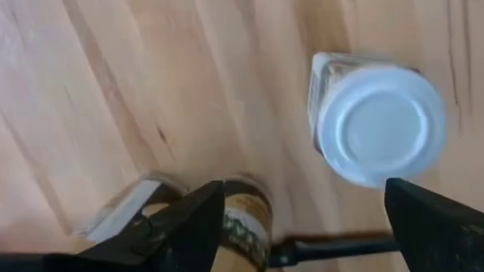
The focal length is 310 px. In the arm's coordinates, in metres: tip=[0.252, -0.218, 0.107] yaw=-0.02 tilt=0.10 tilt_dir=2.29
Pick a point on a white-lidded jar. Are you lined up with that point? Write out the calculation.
White-lidded jar: at (377, 114)
Spot straight below the gripper: (299, 120)
Error right in the picture ≈ 0.026 m
Error up in the picture ≈ 0.027 m
Picture right, in the arm's axes = (cos(yaw), sin(yaw)) = (cos(-0.02), sin(-0.02)) = (1.000, -0.020)
Picture up, in the arm's axes = (-sin(yaw), cos(yaw)) = (0.020, 1.000)
Move = error right * picture right + error up * picture up = 0.026 * (1.000, -0.020) + 0.027 * (0.020, 1.000) = (0.027, 0.026) m
New position = tip + move = (0.252, -0.218) + (0.027, 0.026) = (0.279, -0.192) m
Distance to move = sqrt(0.027^2 + 0.026^2) = 0.037 m
Lined up (within 0.02 m)? 0.037 >= 0.02, so no
